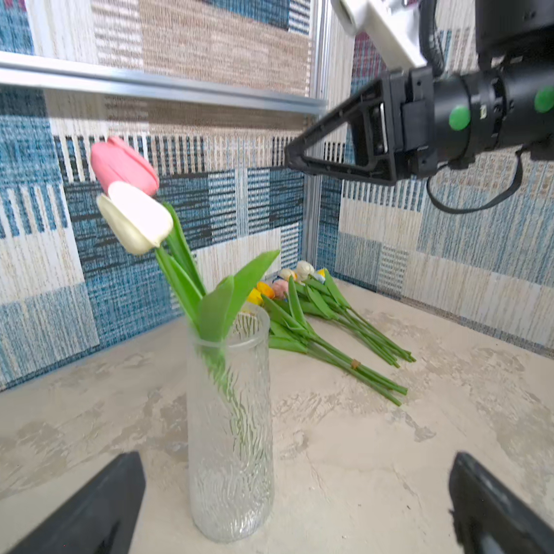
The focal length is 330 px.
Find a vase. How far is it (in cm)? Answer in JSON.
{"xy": [228, 369], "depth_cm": 24.4}
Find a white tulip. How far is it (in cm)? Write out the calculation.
Pixel: (137, 218)
Endpoints: (114, 234), (152, 198)
Apparent span = √((152 − 114)² + (234 − 198)²) = 52 px
Actual span ≈ 3.0 cm
Depth = focal length × actual span ÷ apparent span = 330 × 3.0 ÷ 52 = 19.0 cm
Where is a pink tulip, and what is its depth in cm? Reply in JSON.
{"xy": [117, 163], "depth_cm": 21.9}
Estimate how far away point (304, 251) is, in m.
0.952
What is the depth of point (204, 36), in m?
0.564
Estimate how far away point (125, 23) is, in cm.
47.4
